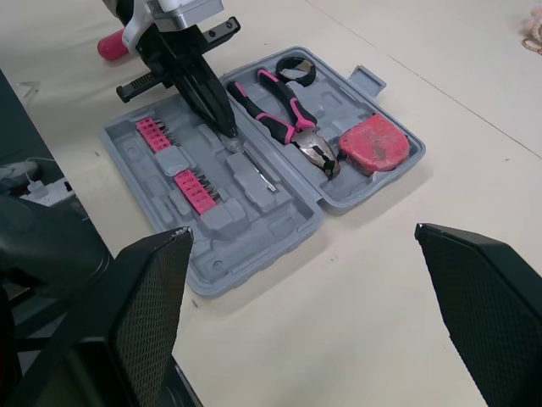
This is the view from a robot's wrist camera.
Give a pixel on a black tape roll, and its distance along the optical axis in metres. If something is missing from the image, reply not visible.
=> (294,69), 0.384 m
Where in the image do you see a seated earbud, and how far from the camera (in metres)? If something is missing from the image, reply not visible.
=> not visible
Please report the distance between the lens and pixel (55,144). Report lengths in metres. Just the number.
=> 0.316
